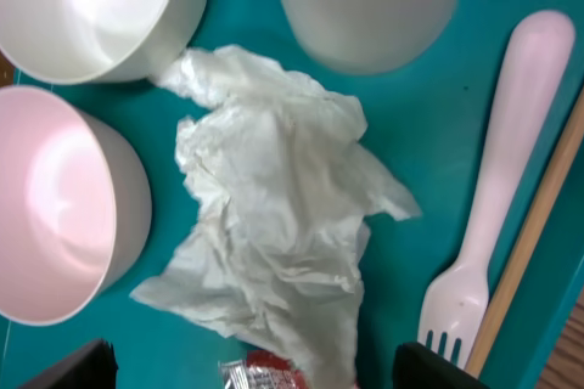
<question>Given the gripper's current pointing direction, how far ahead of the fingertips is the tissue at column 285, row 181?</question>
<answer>approximately 6.3 cm</answer>
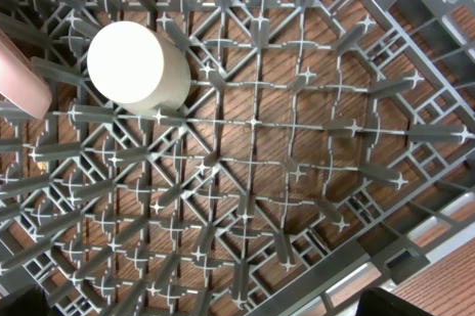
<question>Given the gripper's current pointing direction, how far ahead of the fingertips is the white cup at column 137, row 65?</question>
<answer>approximately 17.9 cm</answer>
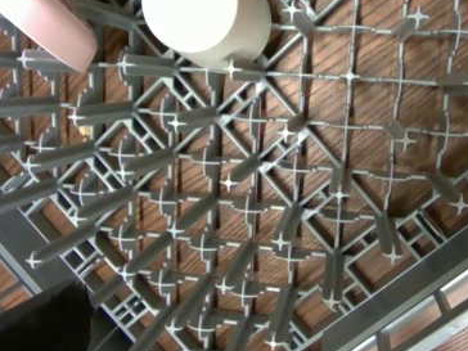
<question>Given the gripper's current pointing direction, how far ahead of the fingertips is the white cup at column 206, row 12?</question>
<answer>approximately 17.8 cm</answer>
